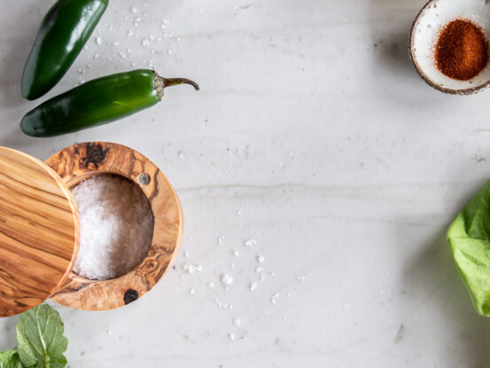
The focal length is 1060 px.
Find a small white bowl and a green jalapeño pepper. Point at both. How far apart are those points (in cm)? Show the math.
Small white bowl: pixel (477, 16), depth ≈ 56.8 cm
Green jalapeño pepper: pixel (99, 102), depth ≈ 55.5 cm
Difference across the image ≈ 20.5 cm
Depth difference = 56.8 - 55.5 = 1.3 cm
Distance = √(difference across the image² + depth difference²) = √(20.5² + 1.3²) = 20.5 cm
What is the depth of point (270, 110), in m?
0.584
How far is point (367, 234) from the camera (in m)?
0.582
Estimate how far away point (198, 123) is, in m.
0.584
